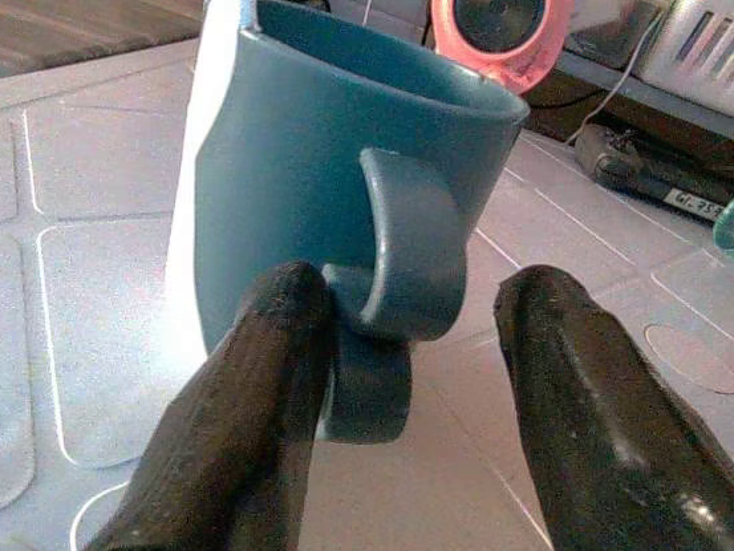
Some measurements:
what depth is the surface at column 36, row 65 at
I'd say 0.299 meters.
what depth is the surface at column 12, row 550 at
I'd say 0.093 meters.
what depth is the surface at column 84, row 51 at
I'd say 0.330 meters.
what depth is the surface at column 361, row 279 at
I'd say 0.094 meters.
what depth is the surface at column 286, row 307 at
I'd say 0.080 meters.
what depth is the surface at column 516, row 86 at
I'd say 0.493 meters.
